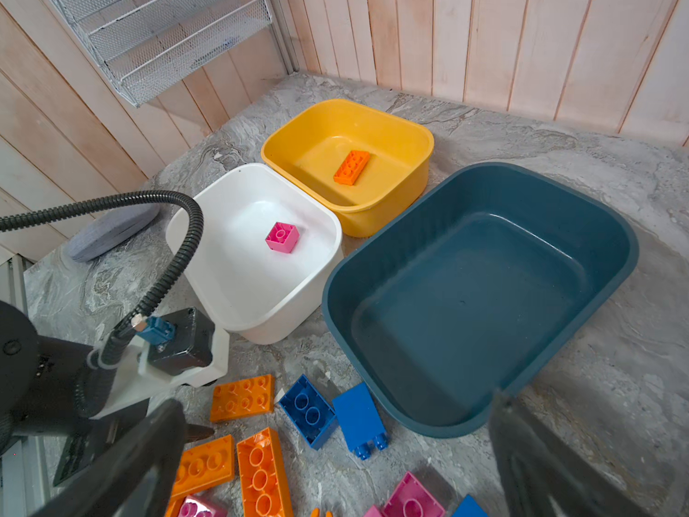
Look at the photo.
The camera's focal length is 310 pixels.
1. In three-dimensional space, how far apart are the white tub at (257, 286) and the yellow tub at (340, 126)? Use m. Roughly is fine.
approximately 0.29 metres
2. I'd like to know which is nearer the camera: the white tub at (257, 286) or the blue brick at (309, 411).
the blue brick
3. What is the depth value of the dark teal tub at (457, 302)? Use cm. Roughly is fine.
approximately 31 centimetres
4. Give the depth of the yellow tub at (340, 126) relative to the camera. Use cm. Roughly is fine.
approximately 53 centimetres
